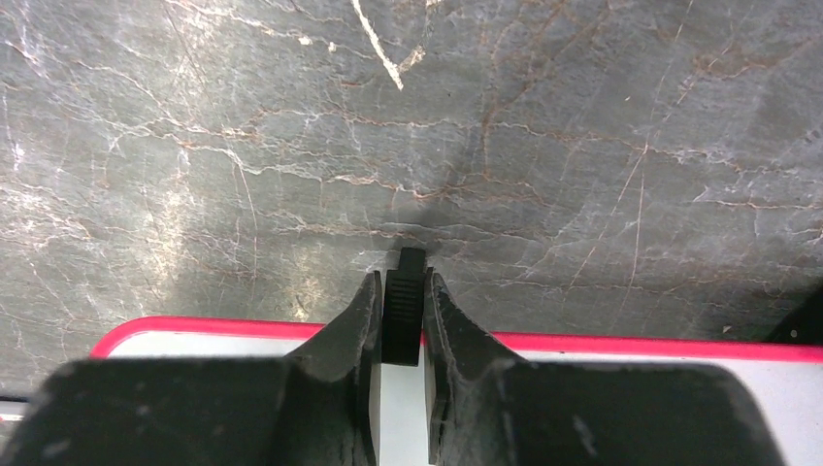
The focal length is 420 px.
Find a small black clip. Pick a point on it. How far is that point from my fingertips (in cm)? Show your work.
Where the fingertips would meet: pixel (405, 281), depth ≈ 15.0 cm
Small black clip: pixel (405, 320), depth ≈ 13.6 cm
Ahead = object depth - fingertip depth = 13.6 - 15.0 = -1.4 cm
Right of the fingertips ≈ 0.0 cm
Down from the fingertips ≈ 1.1 cm
Total distance = sqrt(ahead^2 + right^2 + down^2) = sqrt((-1.4)^2 + 0.0^2 + 1.1^2) = 1.8 cm
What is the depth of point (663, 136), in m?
0.122
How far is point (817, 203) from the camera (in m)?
0.134
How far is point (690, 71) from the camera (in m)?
0.110
